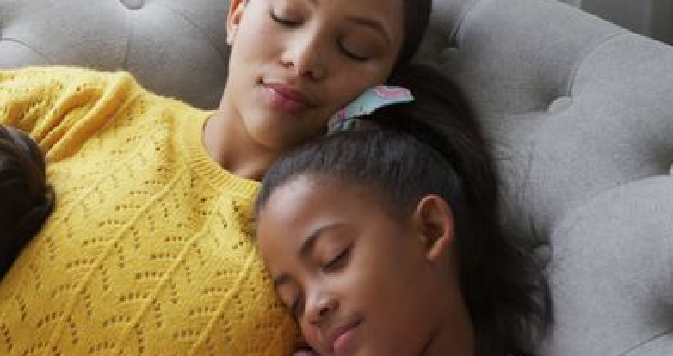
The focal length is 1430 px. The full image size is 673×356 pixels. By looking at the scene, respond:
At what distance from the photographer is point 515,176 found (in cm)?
150

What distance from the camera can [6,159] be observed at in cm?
140

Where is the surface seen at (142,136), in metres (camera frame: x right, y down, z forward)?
(-0.21, -0.05, 1.55)

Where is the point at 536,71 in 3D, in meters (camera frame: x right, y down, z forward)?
(0.22, -0.12, 1.57)

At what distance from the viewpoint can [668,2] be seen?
2285 mm

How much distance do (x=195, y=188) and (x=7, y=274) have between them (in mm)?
220

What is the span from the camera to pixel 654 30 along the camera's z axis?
7.48 feet

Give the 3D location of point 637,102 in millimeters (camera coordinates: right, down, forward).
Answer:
(307, -77, 1471)

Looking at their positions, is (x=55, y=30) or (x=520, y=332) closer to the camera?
(x=520, y=332)

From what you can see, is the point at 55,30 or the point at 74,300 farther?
the point at 55,30

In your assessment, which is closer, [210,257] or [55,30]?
[210,257]

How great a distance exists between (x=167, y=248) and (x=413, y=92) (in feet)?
1.09

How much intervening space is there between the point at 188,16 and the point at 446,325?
1.95 ft

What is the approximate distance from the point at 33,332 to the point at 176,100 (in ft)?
1.37

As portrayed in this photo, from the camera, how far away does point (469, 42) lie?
5.40 ft

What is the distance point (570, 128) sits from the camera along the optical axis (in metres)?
1.50

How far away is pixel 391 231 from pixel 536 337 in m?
0.18

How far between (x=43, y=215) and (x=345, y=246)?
327 millimetres

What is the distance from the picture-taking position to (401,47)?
159 centimetres

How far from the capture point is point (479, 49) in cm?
163

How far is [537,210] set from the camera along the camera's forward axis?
4.81 ft
